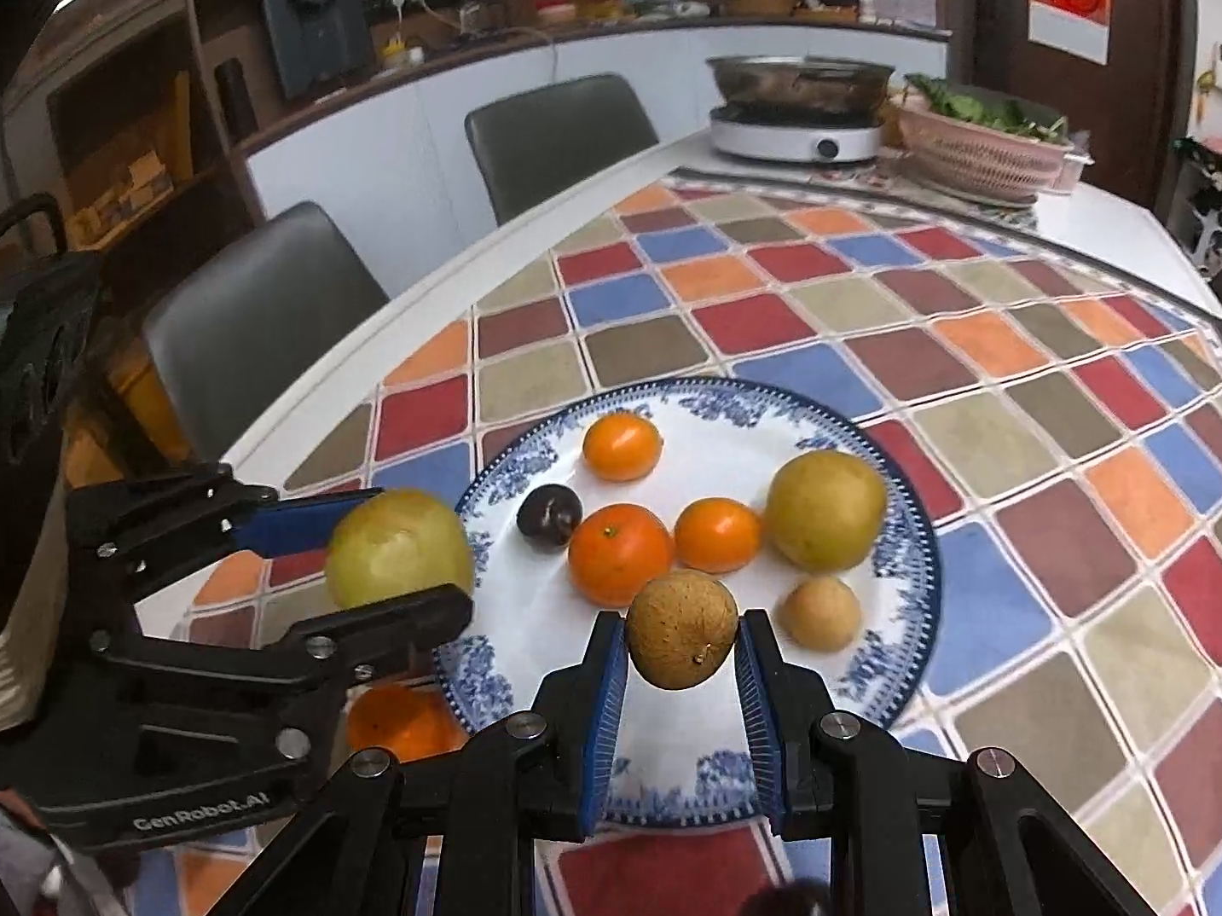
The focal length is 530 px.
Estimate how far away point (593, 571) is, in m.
0.191
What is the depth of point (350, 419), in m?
0.319
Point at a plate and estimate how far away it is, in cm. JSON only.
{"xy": [680, 769], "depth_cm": 15.7}
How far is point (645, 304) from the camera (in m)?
0.365
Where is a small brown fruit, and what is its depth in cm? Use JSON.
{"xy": [684, 615], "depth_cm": 10.9}
